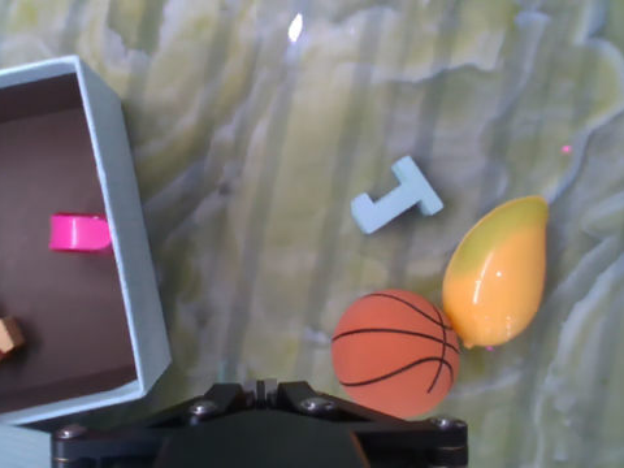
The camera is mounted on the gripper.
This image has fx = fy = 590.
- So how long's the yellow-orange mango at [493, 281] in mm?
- Around 68 millimeters
